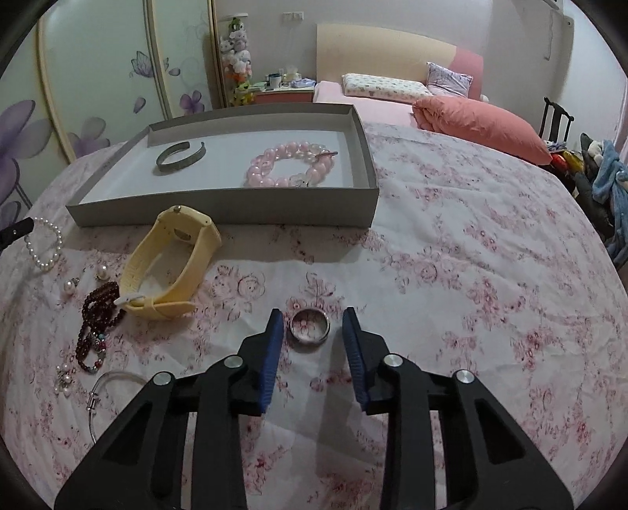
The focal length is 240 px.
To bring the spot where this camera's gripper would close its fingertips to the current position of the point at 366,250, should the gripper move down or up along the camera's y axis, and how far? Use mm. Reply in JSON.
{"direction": "up", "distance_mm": 40}

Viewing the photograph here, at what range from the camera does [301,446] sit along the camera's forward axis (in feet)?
0.279

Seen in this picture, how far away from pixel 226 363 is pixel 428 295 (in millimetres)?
118

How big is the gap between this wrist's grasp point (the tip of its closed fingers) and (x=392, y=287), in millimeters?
50

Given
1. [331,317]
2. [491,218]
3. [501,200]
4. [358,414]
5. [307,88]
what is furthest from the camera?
[307,88]

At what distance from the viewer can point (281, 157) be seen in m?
0.231

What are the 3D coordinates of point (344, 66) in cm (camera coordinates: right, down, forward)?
(24.5, -149.8, 148.9)

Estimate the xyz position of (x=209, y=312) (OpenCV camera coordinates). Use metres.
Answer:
(-0.061, 0.034, 0.129)

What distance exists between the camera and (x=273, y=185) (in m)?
0.190

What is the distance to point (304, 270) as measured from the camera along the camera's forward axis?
0.487 feet

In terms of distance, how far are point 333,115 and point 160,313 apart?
0.969 ft

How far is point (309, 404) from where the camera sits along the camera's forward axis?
0.099 metres

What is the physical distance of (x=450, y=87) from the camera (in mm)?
1364

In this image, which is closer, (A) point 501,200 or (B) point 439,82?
(A) point 501,200

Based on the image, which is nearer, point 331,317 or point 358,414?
point 358,414

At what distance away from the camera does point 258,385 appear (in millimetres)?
70

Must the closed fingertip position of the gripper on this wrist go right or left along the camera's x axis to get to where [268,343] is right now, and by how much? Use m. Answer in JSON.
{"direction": "left", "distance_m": 0.019}

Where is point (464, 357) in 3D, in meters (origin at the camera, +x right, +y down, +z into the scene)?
(0.085, 0.058, 0.108)

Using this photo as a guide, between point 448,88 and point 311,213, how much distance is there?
2079mm

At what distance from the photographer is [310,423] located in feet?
0.303

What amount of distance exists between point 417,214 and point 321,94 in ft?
5.248

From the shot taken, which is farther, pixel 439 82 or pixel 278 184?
pixel 439 82

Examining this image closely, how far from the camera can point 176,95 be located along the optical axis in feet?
3.763

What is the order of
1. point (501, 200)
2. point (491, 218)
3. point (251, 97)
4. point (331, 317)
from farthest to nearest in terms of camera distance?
point (251, 97), point (501, 200), point (491, 218), point (331, 317)

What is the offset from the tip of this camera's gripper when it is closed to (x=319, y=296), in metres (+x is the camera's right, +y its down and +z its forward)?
(0.002, -0.013, 0.007)

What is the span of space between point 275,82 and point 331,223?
1900 millimetres

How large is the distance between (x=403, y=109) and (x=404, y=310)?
4.976 ft
